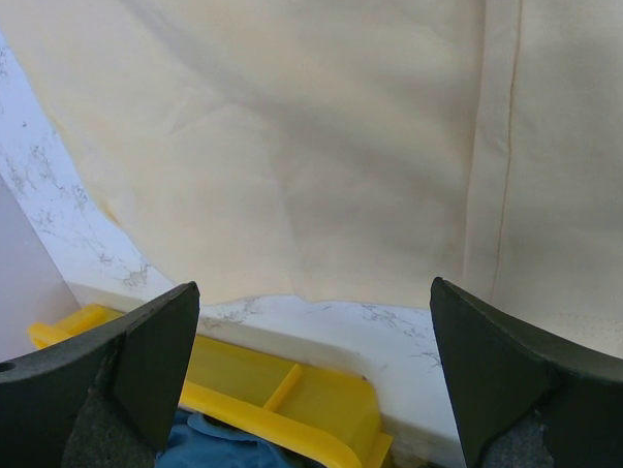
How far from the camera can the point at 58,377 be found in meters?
0.070

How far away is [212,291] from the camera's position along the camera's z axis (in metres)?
0.302

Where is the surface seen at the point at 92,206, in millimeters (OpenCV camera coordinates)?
(-180, -23, 333)

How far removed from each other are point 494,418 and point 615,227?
0.296 feet

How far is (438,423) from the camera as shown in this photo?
0.243 meters

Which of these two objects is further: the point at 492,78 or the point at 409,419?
the point at 409,419

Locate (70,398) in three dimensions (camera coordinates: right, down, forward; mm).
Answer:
(-44, 30, 73)

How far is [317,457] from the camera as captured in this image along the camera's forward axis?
0.209m

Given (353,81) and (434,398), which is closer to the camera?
(353,81)

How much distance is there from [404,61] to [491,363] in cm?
10.9

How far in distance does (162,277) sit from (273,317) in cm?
11.2

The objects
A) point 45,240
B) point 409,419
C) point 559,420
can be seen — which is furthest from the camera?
point 45,240

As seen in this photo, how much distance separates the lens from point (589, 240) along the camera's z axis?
0.146m

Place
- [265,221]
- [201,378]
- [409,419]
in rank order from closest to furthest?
[265,221], [409,419], [201,378]

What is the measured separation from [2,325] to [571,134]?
50.2 cm

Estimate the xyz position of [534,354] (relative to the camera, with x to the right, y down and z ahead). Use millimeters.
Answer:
(45, 24, 80)

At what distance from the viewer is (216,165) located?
231mm

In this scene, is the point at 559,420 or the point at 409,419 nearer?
the point at 559,420

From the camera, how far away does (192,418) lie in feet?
0.892

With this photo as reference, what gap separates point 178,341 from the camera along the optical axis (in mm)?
127

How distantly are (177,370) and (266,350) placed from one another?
18.4 centimetres

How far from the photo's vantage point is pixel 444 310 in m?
0.132
